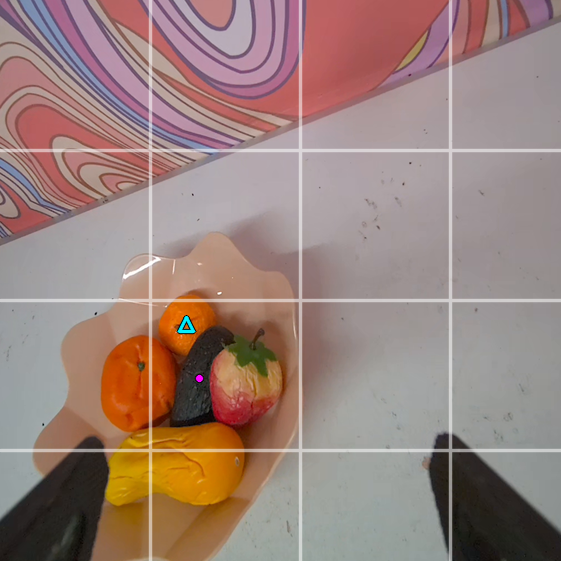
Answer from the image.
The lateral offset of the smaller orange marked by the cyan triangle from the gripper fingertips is 7.0 cm left.
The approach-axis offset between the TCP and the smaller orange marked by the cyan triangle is 21.8 cm.
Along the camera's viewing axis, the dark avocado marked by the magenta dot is 30.9 cm out.
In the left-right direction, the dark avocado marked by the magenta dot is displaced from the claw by 5.2 cm left.
